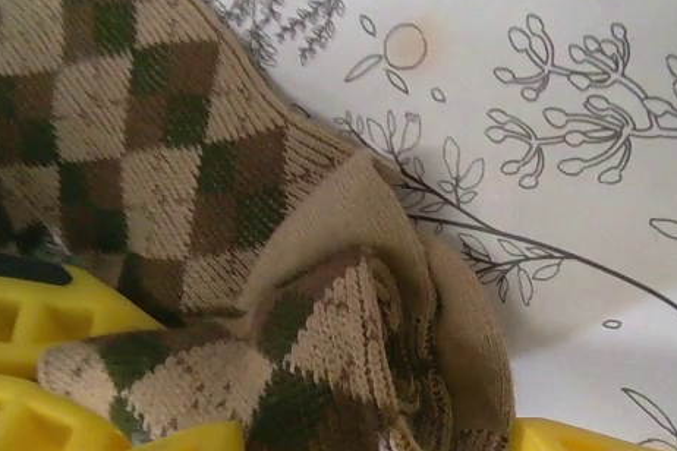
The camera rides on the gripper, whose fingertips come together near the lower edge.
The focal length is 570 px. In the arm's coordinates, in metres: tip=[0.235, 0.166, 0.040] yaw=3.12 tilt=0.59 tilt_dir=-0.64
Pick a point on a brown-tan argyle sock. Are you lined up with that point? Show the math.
Brown-tan argyle sock: at (117, 116)
Going straight down, the gripper lands at: (377, 447)
Gap right in the picture ≈ -0.079 m
Gap up in the picture ≈ 0.058 m
Picture right, in the arm's axes = (cos(yaw), sin(yaw)) = (cos(3.12), sin(3.12)) = (-1.000, 0.022)
Picture up, in the arm's axes = (-sin(yaw), cos(yaw)) = (-0.022, -1.000)
Move = gap right × picture right + gap up × picture up = -0.079 × (-1.000, 0.022) + 0.058 × (-0.022, -1.000) = (0.078, -0.060) m
Goal = tip + move = (0.235, 0.166) + (0.078, -0.060) = (0.313, 0.106) m
Length of the move = √(0.078² + (-0.060)²) = 0.098 m
Lined up (within 0.02 m)? 0.098 ≥ 0.02, so no
